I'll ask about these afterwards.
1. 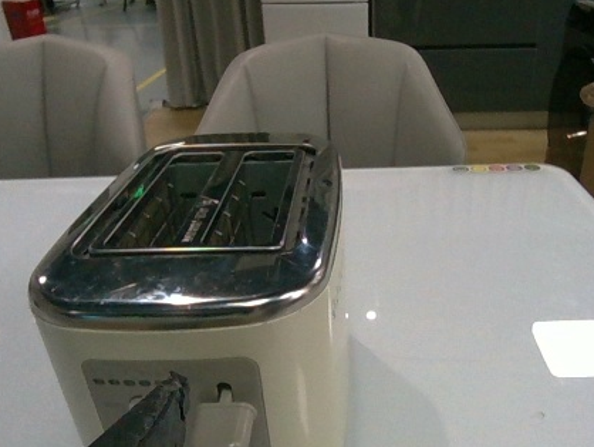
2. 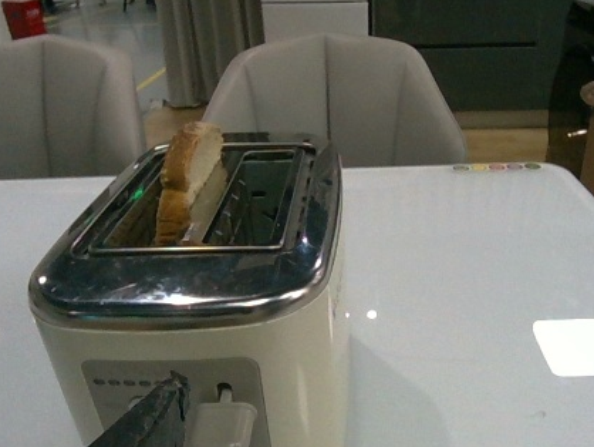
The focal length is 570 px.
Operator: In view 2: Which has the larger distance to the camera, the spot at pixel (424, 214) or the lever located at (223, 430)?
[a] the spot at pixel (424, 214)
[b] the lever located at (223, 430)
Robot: [a]
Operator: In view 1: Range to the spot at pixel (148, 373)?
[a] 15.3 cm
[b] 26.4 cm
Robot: [b]
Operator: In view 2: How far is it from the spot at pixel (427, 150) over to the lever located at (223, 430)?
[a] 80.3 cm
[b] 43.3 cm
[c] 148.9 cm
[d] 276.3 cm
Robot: [a]
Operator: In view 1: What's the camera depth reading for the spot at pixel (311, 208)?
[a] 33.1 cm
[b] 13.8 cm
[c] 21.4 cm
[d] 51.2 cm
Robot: [a]
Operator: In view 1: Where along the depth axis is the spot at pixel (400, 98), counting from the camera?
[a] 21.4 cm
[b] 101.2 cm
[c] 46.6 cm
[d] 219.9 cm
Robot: [b]
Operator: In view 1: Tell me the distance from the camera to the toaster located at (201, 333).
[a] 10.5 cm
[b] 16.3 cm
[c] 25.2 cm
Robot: [c]
